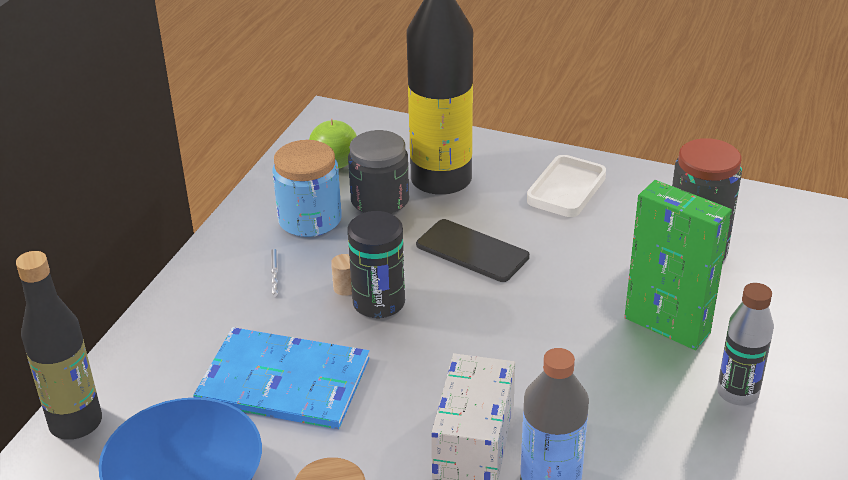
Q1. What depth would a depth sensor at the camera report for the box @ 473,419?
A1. ~1.26m

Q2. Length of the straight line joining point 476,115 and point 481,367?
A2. ~1.81m

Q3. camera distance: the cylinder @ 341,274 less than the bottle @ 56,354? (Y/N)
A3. N

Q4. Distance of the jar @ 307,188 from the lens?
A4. ~1.57m

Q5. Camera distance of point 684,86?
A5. ~3.17m

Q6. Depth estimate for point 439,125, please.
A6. ~1.63m

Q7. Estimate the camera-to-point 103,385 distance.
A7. ~1.41m

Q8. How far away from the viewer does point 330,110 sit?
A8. ~1.88m

